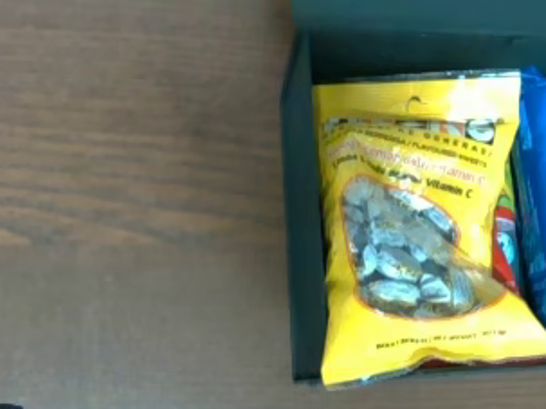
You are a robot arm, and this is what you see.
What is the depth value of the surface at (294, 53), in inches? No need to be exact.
About 13 inches.
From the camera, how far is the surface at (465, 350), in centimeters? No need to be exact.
About 25 centimeters.
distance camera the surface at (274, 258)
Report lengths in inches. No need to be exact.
About 14 inches.
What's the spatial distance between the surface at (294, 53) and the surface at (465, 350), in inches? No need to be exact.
About 7 inches.
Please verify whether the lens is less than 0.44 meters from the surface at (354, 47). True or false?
True.
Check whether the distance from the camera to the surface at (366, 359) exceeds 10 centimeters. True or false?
True.
